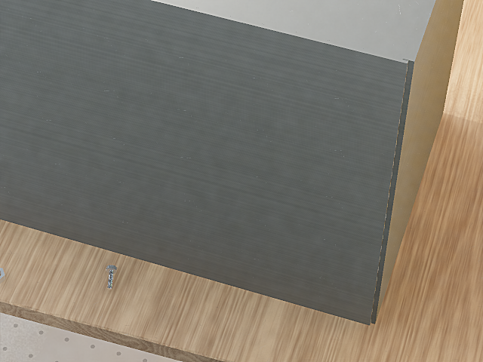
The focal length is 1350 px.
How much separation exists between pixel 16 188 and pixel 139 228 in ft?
0.47

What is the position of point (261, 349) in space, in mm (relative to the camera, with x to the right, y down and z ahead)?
(21, 180, 1444)

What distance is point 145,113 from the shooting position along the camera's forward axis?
4.221 ft

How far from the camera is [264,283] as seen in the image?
146.2 cm

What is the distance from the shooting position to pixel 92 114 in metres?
1.32

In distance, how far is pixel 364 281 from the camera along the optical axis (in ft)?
4.57

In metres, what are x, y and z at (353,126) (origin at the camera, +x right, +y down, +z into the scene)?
(0.099, -0.049, 1.198)

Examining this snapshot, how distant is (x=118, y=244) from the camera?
4.922 feet

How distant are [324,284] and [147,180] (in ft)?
0.72

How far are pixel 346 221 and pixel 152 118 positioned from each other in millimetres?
214

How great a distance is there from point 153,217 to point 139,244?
6.6cm

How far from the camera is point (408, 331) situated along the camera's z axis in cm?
145.5

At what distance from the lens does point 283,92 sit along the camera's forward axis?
119.2cm

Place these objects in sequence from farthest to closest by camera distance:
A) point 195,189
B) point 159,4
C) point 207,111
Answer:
point 195,189
point 207,111
point 159,4

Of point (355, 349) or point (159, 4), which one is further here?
point (355, 349)

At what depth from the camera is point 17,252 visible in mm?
1518

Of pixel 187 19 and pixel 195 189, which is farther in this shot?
pixel 195 189
